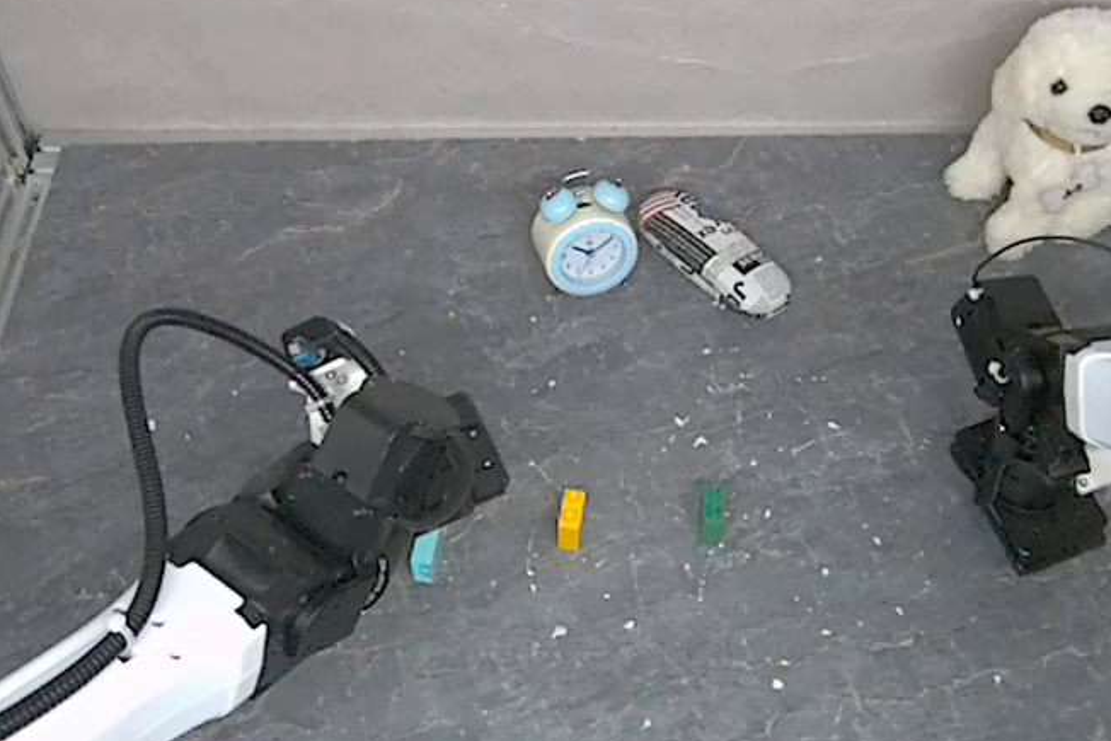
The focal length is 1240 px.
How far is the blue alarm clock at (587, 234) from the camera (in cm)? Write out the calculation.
Physical size ≈ 11.3 cm
Opposite edges: (587, 171), (587, 297)
Size in pixels = 297 - 171 = 126 px
Distance from the camera = focal length · physical size / size in pixels = 1240 · 11.3 / 126 = 111.2 cm
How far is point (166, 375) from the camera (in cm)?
105.8
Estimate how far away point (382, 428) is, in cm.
62.3
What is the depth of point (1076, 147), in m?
1.064
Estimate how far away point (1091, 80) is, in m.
1.015
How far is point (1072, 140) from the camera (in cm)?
104.3
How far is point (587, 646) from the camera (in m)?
0.904
